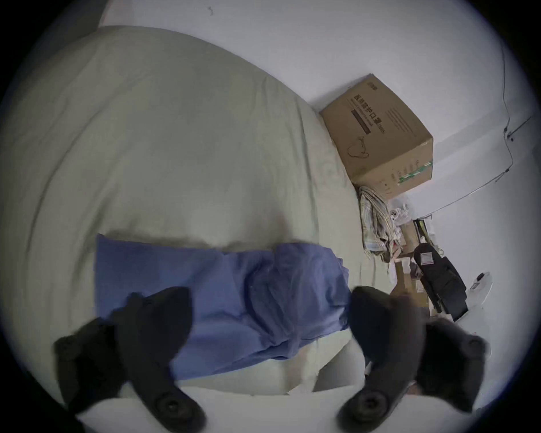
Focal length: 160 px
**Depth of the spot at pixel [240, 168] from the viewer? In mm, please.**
About 273 millimetres.

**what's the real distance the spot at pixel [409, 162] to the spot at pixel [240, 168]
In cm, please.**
About 83.4 centimetres.

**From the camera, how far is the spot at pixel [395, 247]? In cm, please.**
About 101.6 centimetres.

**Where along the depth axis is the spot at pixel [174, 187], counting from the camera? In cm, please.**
About 18.5 centimetres.

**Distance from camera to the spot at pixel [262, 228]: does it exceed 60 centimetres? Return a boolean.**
False

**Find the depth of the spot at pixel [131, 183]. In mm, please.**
About 147 millimetres.

